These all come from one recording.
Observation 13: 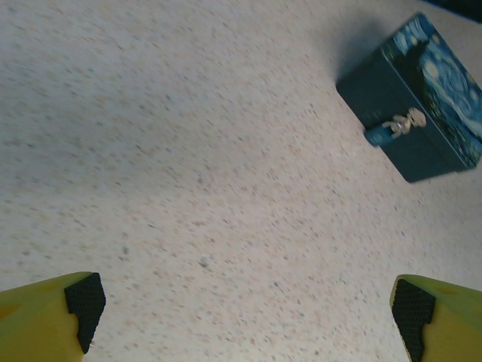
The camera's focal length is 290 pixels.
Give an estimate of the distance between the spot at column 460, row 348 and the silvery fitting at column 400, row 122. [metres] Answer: 0.321 m
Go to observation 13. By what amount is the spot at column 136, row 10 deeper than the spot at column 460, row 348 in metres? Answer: 0.219 m
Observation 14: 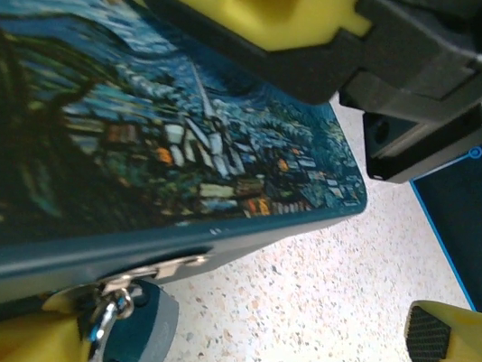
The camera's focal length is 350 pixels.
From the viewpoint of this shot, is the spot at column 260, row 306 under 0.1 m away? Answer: no
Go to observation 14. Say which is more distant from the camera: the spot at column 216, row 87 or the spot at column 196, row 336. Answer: the spot at column 196, row 336
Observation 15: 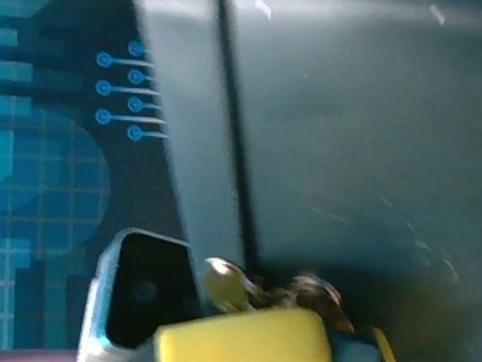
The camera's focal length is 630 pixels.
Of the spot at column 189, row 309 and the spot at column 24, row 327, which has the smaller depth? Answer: the spot at column 189, row 309
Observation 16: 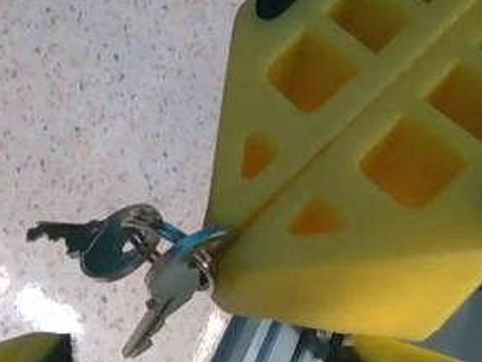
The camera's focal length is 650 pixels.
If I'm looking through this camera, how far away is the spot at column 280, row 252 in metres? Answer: 0.085 m
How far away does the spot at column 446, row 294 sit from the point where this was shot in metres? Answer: 0.089 m
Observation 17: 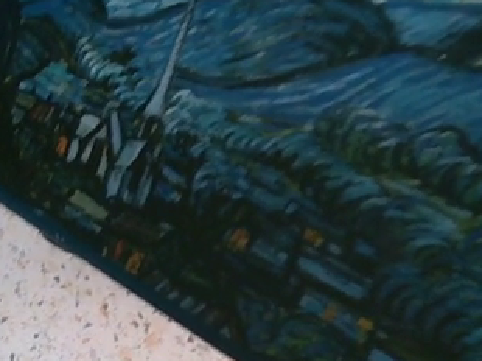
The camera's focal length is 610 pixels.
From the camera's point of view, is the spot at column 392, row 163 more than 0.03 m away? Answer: yes
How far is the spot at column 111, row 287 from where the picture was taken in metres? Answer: 0.184 m
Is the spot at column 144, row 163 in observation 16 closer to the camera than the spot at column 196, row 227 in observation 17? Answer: no
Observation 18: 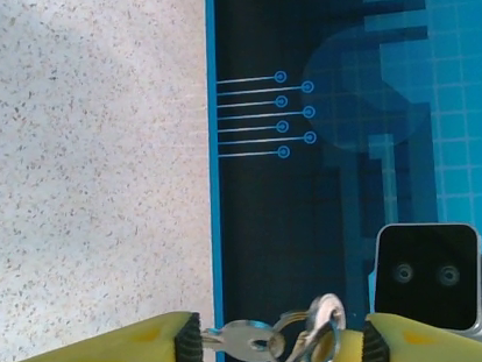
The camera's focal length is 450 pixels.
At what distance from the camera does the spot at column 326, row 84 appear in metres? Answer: 0.637 m
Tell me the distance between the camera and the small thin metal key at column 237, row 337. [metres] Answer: 0.103 m
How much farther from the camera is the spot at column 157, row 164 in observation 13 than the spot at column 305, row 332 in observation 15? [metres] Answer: 0.132 m
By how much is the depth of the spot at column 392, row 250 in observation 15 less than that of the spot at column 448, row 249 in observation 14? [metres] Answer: 0.408 m
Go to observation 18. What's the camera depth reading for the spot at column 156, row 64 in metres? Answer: 0.459 m
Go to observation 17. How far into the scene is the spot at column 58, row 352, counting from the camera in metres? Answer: 0.190 m
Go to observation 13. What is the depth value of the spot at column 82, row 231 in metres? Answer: 0.218 m
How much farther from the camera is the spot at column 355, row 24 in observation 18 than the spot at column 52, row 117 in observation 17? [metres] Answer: 0.534 m
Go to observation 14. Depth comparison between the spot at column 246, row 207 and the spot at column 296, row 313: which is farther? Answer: the spot at column 296, row 313
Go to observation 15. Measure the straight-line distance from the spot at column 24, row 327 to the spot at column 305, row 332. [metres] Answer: 0.632 m
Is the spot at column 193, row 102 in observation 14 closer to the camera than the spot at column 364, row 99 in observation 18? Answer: yes
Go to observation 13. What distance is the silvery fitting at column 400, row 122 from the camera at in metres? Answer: 0.337 m
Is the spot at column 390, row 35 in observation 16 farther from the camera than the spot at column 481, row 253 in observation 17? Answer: yes
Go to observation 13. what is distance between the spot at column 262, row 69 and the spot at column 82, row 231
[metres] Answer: 0.246 m
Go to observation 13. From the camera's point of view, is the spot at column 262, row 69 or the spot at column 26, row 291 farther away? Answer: the spot at column 262, row 69
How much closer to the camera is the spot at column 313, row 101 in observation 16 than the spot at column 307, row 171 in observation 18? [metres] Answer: 0.539 m
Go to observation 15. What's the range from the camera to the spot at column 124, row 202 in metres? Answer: 0.752 m
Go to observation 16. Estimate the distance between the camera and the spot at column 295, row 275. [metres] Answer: 0.086 m
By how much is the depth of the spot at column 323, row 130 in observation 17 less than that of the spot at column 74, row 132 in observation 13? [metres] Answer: 0.157 m
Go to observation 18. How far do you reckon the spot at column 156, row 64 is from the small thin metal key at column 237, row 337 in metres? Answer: 0.396 m
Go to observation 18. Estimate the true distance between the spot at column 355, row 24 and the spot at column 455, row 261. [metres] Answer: 0.531 m
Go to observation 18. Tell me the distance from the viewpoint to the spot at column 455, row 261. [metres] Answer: 0.171 m
